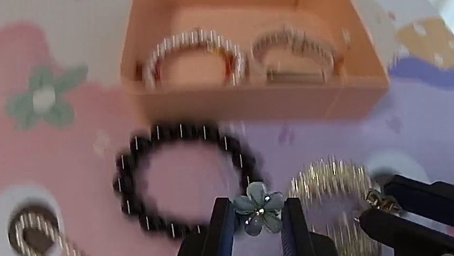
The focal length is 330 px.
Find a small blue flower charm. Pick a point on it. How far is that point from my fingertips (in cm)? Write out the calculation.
Where the fingertips would meet: pixel (250, 212), depth ≈ 13.1 cm
Small blue flower charm: pixel (260, 208), depth ≈ 13.2 cm
Forward = object depth - fingertip depth = 13.2 - 13.1 = 0.1 cm
Right of the fingertips ≈ 0.4 cm
Down from the fingertips ≈ -0.1 cm
Straight-line distance = √(forward² + right² + down²) = √(0.1² + 0.4² + (-0.1)²) = 0.4 cm
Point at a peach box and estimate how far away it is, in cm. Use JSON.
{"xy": [237, 4], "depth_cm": 29.2}
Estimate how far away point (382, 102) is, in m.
0.264
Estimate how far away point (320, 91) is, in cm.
20.8
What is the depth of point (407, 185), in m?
0.141
